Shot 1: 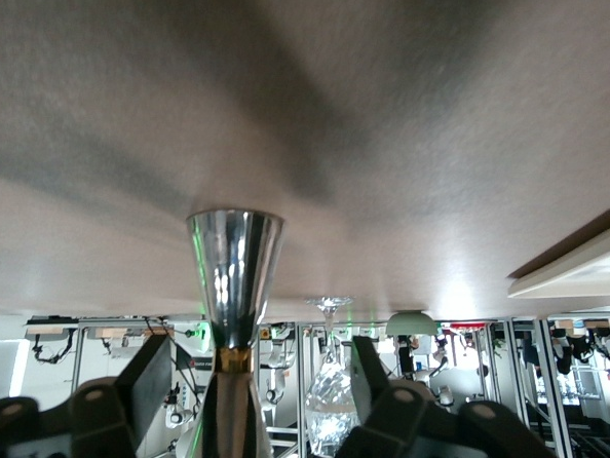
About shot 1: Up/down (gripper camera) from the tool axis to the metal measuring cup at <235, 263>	up
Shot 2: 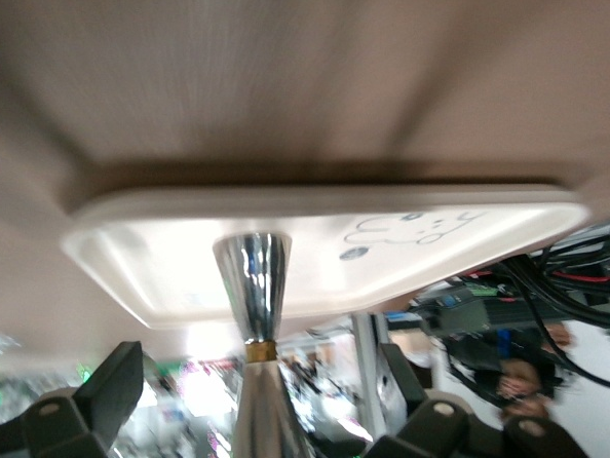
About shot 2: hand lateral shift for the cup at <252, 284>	left 0.004 meters
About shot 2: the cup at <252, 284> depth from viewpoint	0.181 meters
